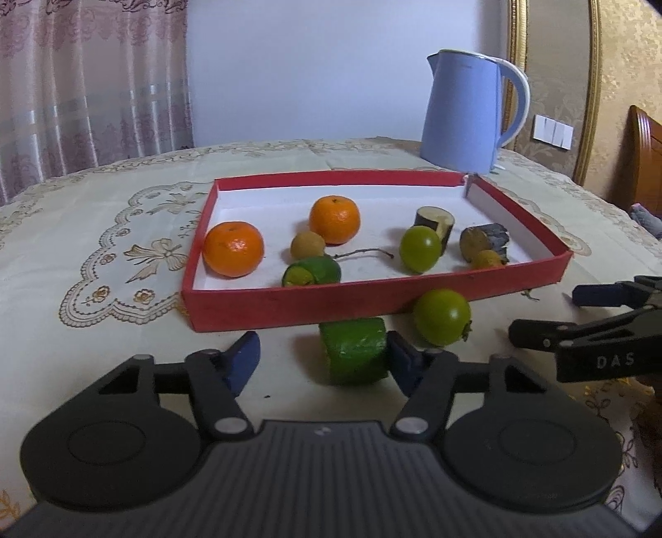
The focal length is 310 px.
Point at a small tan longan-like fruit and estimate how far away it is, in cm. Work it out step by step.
Pixel: (307, 246)
Edge pixels: (290, 246), (324, 240)
Size in the image = sqrt((324 - 290)^2 + (246 - 240)^2) = 35 px
Physical size ≈ 2.5 cm
Depth = focal length * physical size / size in the image = 310 * 2.5 / 35 = 22.1 cm
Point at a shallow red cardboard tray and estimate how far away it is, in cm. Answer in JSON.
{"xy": [289, 304], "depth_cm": 17.1}
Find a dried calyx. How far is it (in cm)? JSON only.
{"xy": [466, 331], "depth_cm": 16.2}
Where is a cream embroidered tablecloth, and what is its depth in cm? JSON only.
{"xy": [103, 232], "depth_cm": 27.8}
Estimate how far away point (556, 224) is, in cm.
34.7
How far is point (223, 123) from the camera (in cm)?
114.9
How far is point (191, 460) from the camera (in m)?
0.047
